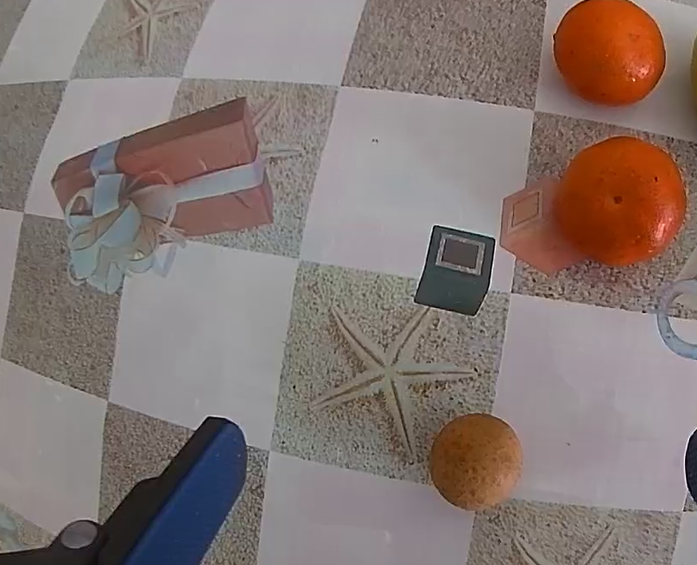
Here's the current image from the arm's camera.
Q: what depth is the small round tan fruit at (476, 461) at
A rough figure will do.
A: about 13 centimeters
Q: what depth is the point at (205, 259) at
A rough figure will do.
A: about 17 centimeters
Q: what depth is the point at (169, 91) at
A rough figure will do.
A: about 19 centimeters
